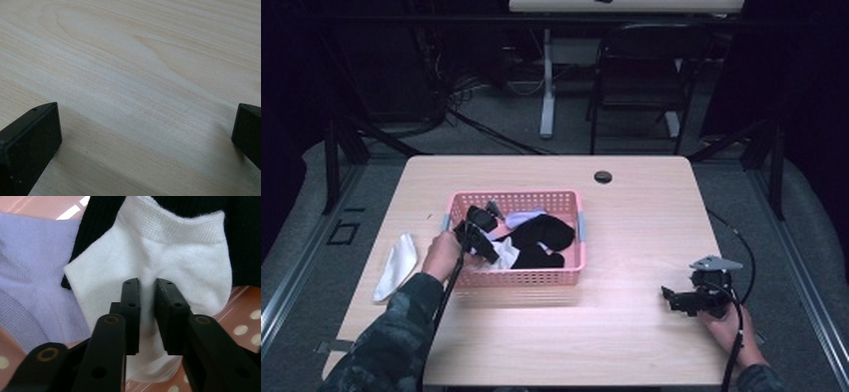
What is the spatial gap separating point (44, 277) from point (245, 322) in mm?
137

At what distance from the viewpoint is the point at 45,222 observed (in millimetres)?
113

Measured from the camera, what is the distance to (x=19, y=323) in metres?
0.12

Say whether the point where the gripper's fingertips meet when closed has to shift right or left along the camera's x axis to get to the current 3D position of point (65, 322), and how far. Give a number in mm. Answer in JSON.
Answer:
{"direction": "left", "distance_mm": 57}

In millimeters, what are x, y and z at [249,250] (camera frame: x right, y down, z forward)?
(69, -26, 101)

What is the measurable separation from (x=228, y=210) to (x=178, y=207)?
3.0 cm

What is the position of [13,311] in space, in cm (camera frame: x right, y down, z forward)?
(-7.5, 1.1, 11.4)

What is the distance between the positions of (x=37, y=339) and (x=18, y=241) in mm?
65

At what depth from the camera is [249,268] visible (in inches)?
4.01

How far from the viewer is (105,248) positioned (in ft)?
0.33

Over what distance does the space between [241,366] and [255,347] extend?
6.1 centimetres

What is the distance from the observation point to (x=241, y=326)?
0.12 meters

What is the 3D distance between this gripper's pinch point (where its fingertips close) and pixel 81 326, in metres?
0.05

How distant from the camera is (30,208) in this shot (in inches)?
4.51

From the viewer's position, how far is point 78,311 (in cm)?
12.0

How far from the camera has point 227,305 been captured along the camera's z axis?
0.432 feet

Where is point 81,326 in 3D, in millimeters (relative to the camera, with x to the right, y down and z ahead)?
(-33, 21, 118)

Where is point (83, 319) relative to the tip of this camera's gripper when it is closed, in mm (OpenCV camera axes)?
(-44, 11, 6)

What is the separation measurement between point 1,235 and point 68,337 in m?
0.08

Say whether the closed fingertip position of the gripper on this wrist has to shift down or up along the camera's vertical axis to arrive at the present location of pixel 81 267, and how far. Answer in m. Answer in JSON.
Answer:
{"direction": "up", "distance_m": 0.021}

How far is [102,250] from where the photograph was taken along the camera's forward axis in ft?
0.33
